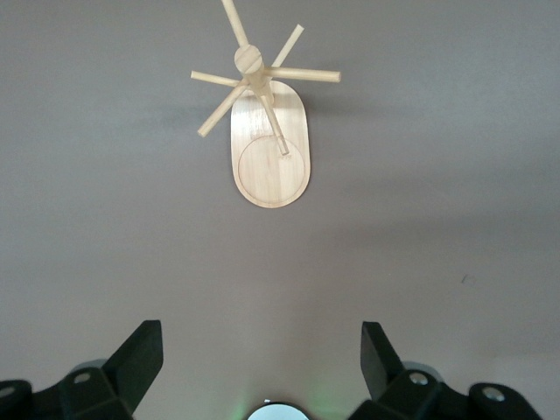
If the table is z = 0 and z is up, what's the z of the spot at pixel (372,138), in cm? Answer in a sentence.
It's 0.0 cm up.

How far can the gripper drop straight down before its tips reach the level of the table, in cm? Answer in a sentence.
I'd estimate 46.6 cm.

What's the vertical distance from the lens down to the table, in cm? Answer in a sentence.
It's 61.5 cm up.

